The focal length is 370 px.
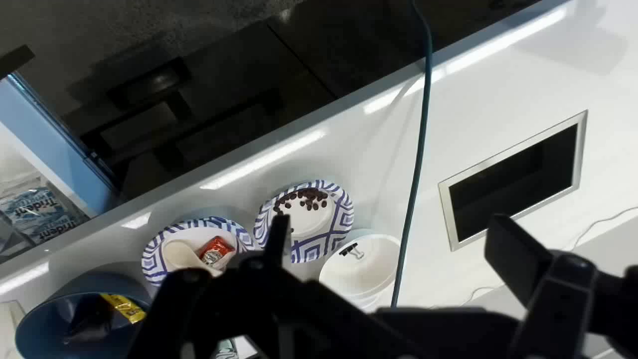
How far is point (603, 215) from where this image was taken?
78.9 centimetres

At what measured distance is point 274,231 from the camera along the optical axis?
141mm

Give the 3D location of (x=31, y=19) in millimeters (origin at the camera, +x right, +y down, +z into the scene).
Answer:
(-778, -437, 983)

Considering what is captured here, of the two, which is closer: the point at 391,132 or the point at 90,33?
the point at 391,132

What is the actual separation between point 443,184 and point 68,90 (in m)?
1.105

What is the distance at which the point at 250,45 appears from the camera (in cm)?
115.0

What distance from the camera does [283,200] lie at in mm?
537

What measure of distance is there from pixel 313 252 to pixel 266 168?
0.541 ft

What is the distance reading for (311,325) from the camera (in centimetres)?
8.4

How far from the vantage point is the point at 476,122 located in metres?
0.563

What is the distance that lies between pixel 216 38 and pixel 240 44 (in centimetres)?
7.4

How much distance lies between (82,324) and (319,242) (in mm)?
354

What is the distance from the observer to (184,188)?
0.489m

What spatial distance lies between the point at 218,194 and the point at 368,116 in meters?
0.233

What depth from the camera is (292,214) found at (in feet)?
1.830

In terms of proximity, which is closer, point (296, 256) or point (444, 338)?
point (444, 338)

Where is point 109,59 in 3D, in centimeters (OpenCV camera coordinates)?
(-62.1, -36.2, 107.4)

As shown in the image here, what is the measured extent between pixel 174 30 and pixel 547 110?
3.269 feet

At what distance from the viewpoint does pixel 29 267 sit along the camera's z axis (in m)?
0.493

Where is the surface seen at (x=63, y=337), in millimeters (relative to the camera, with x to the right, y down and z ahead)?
(-361, 217, 512)

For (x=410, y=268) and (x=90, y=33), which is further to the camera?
(x=90, y=33)

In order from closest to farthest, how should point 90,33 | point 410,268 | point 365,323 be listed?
point 365,323 → point 410,268 → point 90,33

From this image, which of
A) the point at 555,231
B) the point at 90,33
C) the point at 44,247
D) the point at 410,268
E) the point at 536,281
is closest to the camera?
the point at 536,281
